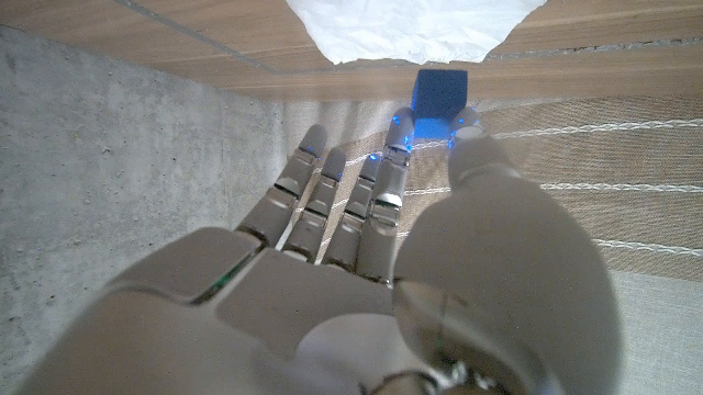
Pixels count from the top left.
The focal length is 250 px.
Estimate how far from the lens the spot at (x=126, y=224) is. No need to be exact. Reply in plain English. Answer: From where the picture was taken, the spot at (x=126, y=224) is about 0.44 m away.
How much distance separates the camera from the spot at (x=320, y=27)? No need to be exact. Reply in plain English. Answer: Looking through the camera, the spot at (x=320, y=27) is about 0.24 m away.
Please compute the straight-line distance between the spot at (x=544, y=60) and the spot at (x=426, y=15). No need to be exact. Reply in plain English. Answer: A straight line from the spot at (x=544, y=60) to the spot at (x=426, y=15) would be 0.21 m long.
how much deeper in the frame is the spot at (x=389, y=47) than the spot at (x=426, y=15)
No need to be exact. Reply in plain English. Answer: Along the optical axis, the spot at (x=389, y=47) is offset behind the spot at (x=426, y=15) by 0.07 m.
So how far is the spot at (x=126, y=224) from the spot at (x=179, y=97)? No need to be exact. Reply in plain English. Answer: Measured in 3D, the distance from the spot at (x=126, y=224) to the spot at (x=179, y=97) is 0.25 m.
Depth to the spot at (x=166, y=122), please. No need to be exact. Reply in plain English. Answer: In camera coordinates, the spot at (x=166, y=122) has a depth of 0.49 m.
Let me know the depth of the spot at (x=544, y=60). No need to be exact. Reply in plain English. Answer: Along the camera's viewing axis, the spot at (x=544, y=60) is 0.32 m out.
